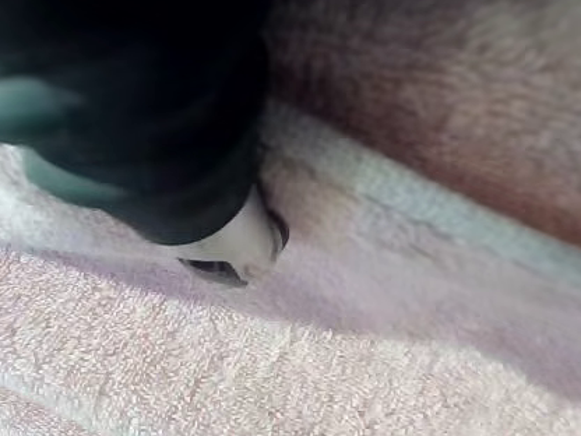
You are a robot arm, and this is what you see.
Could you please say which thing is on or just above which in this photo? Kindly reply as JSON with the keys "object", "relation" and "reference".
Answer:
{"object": "dark object with a pale tip", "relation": "on or just above", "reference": "pinkish towel"}
Estimate the distance that separates the surface at <275, 241> and the surface at <307, 16>. Tell me briefly.
Answer:
0.057 meters
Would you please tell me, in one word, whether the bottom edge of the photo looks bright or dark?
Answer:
Bright
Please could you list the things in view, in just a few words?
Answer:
Pinkish towel, dark object with pale tip
Compute the depth of the towel near <231, 401> in camera coordinates. Tell me briefly.
Answer:
It's roughly 0.118 meters from the lens.
Depth estimate for the surface at <275, 241>, please. Tell me briefly.
Answer:
About 0.113 meters from the camera.
